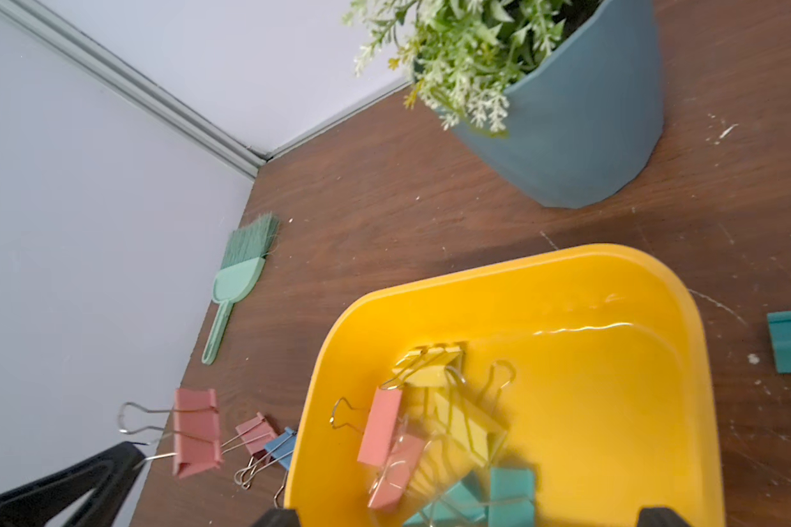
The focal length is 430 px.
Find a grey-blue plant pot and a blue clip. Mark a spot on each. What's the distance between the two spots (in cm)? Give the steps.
Grey-blue plant pot: pixel (585, 123), depth ≈ 22.4 cm
Blue clip: pixel (512, 482), depth ≈ 24.4 cm
Difference across the image ≈ 18.7 cm
Depth difference = 24.4 - 22.4 = 2.0 cm
Straight-line distance = √(difference across the image² + depth difference²) = √(18.7² + 2.0²) = 18.8 cm
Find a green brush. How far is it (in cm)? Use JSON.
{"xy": [248, 245], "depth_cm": 62.1}
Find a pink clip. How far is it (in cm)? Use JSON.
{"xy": [380, 423], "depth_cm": 31.1}
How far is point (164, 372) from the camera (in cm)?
60.4
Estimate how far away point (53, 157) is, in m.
0.543
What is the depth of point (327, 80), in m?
0.572
